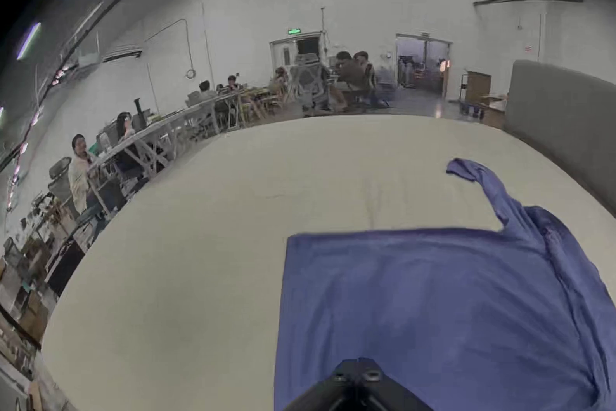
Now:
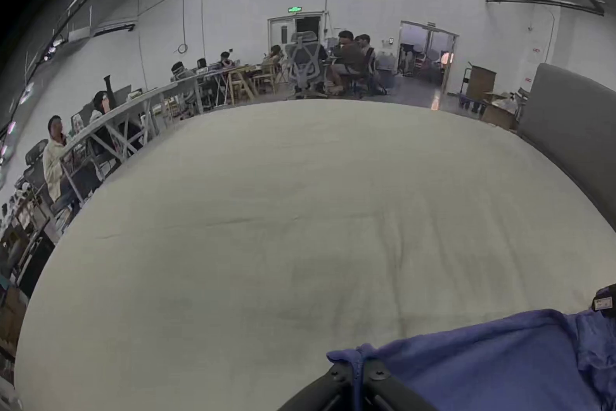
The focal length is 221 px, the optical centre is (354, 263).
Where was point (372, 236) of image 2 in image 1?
[360, 201]
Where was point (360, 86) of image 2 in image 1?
[363, 101]
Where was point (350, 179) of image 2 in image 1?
[346, 171]
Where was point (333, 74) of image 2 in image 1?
[336, 92]
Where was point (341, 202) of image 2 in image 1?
[339, 185]
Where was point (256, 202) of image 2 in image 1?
[280, 189]
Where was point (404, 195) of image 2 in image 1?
[385, 178]
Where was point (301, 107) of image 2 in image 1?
[308, 124]
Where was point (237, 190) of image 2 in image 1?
[265, 183]
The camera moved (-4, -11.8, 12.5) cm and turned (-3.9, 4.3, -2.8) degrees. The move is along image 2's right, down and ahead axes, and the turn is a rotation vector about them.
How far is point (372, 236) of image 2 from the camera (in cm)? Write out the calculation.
In image 1: (360, 201)
Lens distortion: small
With the camera's turn undone = (360, 201) rotated by (3.9, -4.3, 2.8) degrees = (347, 184)
Parallax in y = 184 - 236 = -52 px
Pixels from centre = 184 - 263 = -79 px
Depth = (focal length * move down - pixels from centre * move ahead) / parallax = (221 * (-11.8) - (-79) * 12.5) / (-52) = (-2607.8 - (-987.5)) / (-52) = -1620.3 / (-52) = 31.2 cm
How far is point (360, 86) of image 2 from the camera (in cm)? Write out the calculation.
In image 1: (363, 101)
Lens distortion: too large to triangulate
Depth ≈ 330.9 cm
